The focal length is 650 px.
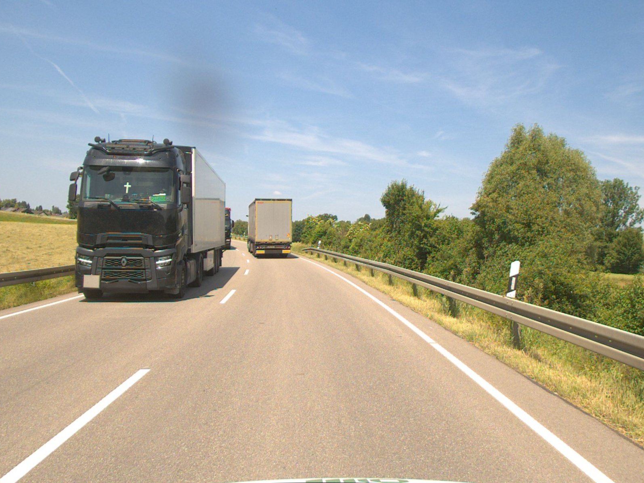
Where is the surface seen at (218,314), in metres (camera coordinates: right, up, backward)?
(-2.09, -1.42, -13.14)

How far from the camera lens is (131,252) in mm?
16551

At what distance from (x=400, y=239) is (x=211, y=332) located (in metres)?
29.9

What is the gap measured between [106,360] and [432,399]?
4.24m

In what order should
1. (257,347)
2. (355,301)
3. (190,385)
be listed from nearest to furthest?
(190,385) → (257,347) → (355,301)

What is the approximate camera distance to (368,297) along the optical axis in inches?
674

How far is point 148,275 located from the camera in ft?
54.7

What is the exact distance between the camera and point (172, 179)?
1828 centimetres

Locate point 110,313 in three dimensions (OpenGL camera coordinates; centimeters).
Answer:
(-439, -142, -1345)

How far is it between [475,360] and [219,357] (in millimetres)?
3288

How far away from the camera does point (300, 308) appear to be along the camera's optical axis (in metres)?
14.3

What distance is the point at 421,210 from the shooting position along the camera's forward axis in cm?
3737

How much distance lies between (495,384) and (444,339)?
10.2 ft

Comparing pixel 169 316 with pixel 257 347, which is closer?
pixel 257 347

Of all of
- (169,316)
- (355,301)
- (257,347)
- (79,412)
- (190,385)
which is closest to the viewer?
(79,412)

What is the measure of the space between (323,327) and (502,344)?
3.23m

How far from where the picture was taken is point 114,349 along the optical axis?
9005 millimetres

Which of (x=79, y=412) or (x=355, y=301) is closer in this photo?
(x=79, y=412)

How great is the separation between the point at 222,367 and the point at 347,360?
1586 millimetres

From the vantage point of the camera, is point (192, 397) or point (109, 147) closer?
point (192, 397)

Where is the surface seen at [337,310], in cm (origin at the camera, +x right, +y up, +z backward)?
(32, -142, -1406)

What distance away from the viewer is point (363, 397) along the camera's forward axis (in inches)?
251

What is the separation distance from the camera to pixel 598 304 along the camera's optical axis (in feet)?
64.7
